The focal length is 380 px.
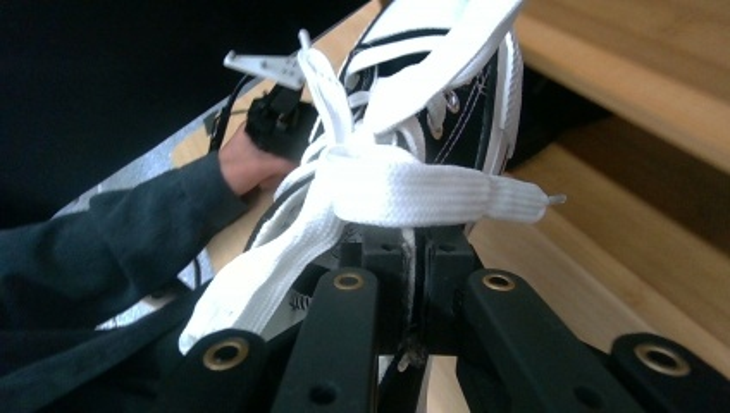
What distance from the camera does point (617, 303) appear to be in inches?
11.51

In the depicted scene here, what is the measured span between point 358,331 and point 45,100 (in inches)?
48.51

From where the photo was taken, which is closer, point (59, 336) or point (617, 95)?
point (617, 95)

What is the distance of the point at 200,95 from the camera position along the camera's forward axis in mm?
1146

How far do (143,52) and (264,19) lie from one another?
0.35 metres

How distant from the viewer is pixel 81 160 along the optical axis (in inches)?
42.48

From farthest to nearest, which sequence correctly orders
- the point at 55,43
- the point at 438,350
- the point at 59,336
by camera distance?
the point at 55,43 → the point at 59,336 → the point at 438,350

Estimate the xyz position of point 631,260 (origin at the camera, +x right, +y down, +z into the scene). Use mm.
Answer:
(215, 44, 300)

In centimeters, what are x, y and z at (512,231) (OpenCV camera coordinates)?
(13.7, 2.4, 34.7)

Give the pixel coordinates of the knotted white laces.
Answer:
[405,188]

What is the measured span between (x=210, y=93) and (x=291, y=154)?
0.91 meters

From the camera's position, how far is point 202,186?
408mm

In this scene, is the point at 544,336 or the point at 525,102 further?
the point at 525,102

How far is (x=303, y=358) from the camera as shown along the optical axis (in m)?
0.05

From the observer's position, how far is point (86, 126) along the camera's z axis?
1.03 meters

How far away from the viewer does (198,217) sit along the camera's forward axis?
0.42m

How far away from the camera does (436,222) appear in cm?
9.0

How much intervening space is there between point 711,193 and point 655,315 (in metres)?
0.12
